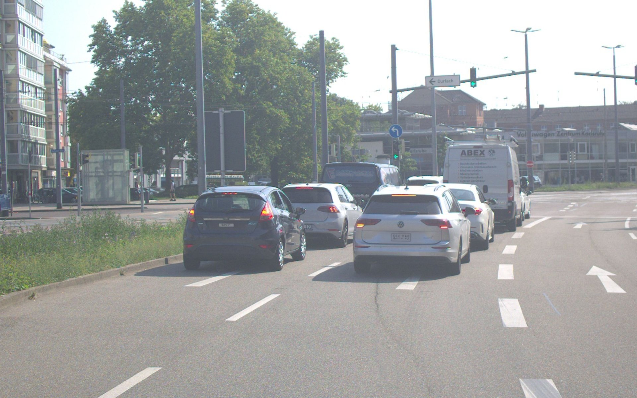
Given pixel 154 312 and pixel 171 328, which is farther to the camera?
pixel 154 312

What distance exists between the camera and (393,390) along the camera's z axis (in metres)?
8.31

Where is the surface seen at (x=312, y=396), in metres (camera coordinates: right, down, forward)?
(-0.03, 1.43, 8.08)

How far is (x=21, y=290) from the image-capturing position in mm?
14163

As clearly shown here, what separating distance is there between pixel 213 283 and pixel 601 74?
34687mm

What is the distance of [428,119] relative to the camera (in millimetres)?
49046

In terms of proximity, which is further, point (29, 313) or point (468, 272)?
point (468, 272)

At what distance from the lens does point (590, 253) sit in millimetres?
23856

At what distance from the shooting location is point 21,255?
15.1 meters

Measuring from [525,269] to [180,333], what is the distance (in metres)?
9.64

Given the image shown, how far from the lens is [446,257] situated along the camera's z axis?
17.6 meters

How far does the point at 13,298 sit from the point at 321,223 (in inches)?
471

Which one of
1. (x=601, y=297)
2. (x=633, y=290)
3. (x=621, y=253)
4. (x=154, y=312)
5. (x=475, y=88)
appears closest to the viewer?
(x=154, y=312)

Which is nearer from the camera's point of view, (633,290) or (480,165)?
(633,290)

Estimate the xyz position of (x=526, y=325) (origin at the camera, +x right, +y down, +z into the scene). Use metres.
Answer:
(2.25, 1.39, 12.18)

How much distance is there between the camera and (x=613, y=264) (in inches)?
820

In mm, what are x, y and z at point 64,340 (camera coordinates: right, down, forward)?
(-2425, 1387, 10928)

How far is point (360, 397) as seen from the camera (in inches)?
316

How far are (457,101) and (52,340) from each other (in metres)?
39.3

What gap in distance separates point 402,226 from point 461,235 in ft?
3.08

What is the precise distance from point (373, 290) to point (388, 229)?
2034 mm

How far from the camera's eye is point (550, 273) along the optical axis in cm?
1881

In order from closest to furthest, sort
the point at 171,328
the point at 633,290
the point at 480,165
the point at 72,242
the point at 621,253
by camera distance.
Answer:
the point at 171,328 < the point at 633,290 < the point at 72,242 < the point at 621,253 < the point at 480,165
